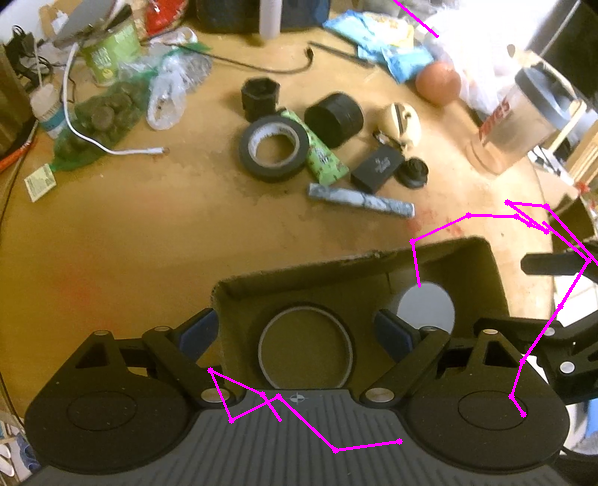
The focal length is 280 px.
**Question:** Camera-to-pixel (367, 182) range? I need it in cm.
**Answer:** 26.4cm

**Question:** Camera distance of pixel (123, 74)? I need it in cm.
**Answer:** 26.6cm

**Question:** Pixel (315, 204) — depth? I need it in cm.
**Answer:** 26.3cm

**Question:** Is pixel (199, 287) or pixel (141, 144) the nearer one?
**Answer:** pixel (199, 287)

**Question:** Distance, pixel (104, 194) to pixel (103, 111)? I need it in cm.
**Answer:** 9.5cm

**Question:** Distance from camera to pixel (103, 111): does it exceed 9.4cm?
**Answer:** yes

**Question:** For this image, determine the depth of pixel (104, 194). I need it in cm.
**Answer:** 23.7cm

